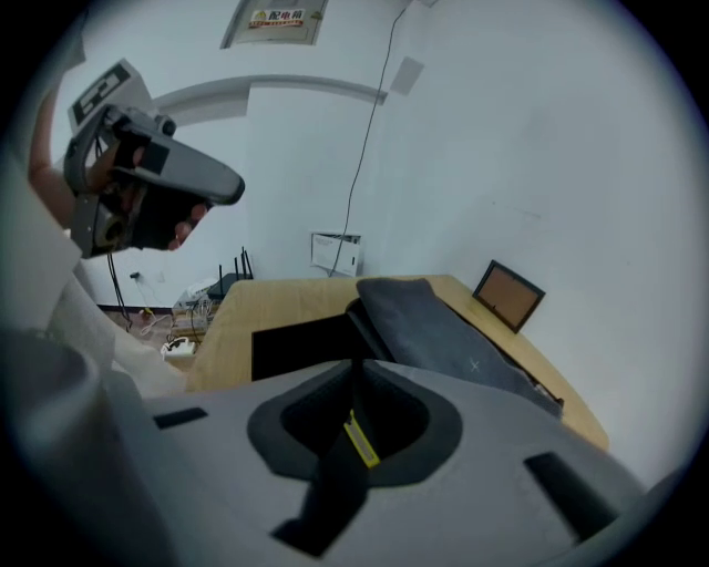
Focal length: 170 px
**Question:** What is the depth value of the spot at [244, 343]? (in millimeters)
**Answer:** 204

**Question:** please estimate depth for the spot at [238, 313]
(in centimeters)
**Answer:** 24.9

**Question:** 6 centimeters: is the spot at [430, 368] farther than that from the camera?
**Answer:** Yes

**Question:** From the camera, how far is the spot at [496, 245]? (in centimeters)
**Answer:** 34.1

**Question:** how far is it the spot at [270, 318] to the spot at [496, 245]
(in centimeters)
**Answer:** 52.1

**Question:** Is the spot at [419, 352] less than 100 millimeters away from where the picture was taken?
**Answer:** No

